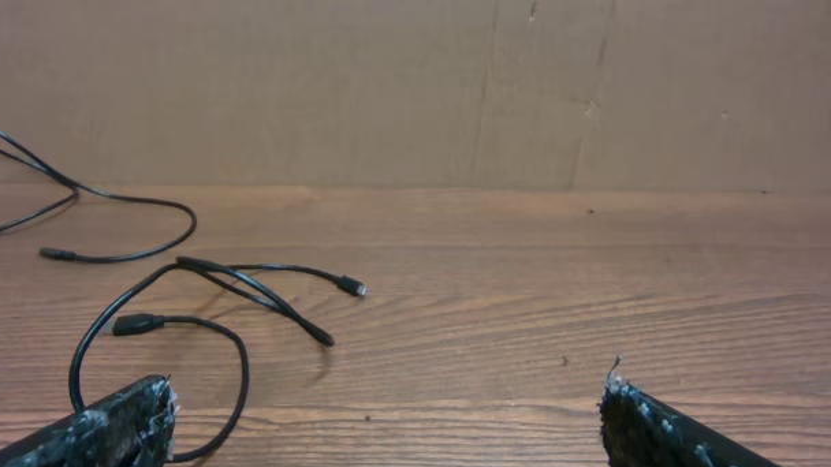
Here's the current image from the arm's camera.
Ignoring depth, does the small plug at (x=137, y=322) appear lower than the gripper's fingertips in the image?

No.

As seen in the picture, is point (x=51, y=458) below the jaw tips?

Yes.

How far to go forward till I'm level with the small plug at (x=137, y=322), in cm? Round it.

22 cm forward.

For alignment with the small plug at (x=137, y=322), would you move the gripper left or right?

Left.

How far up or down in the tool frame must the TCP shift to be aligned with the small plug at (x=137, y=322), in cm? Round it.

14 cm down.

